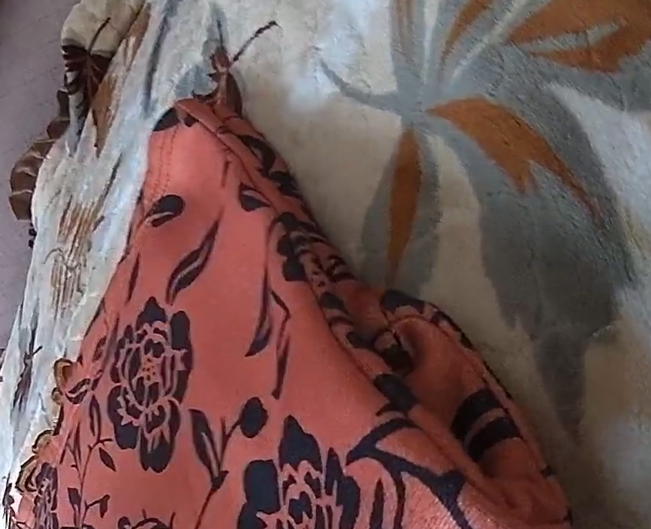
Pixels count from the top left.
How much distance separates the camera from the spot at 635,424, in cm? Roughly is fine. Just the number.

8

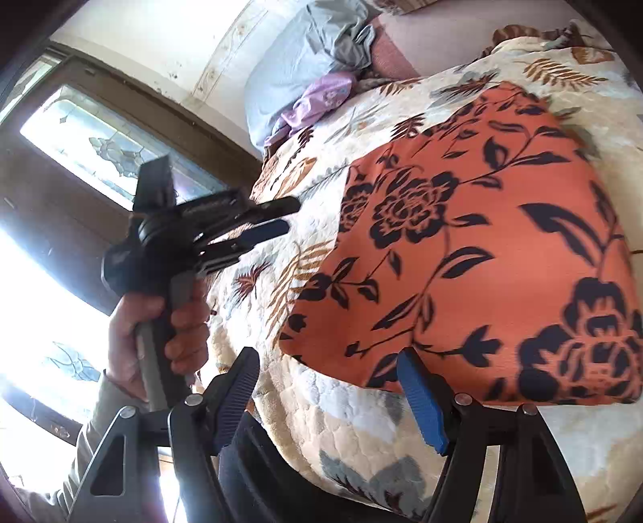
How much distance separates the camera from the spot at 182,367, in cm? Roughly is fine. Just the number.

14

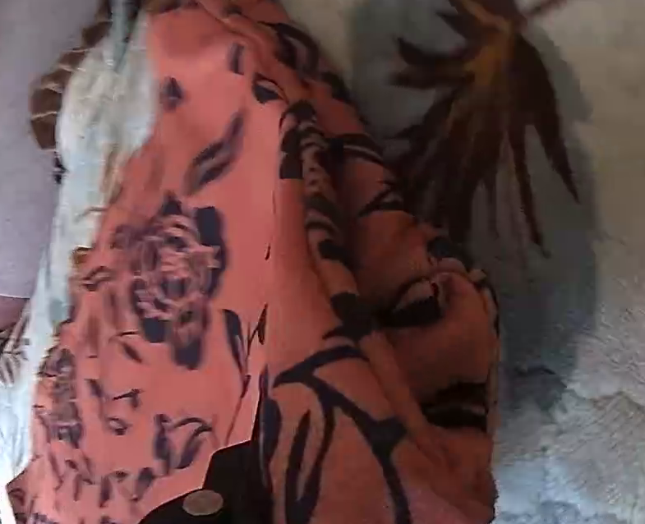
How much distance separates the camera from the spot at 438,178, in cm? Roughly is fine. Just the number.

14

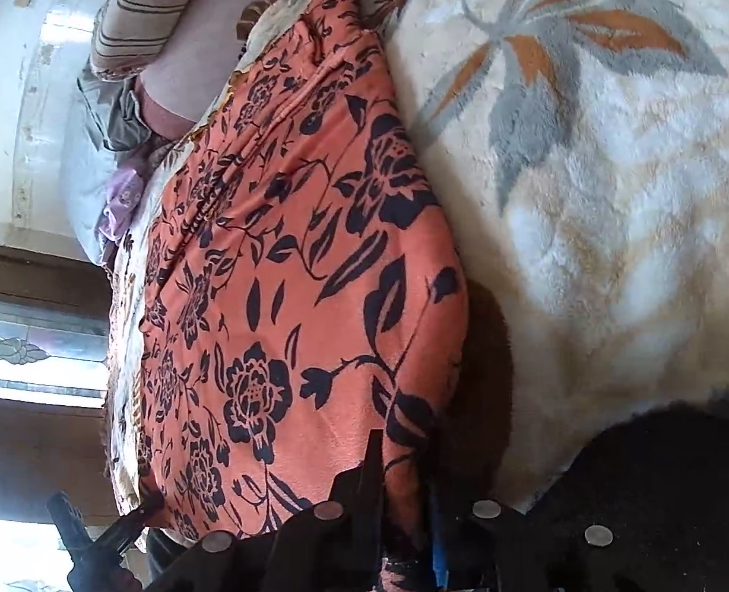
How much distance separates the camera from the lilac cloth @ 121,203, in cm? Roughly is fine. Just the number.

69

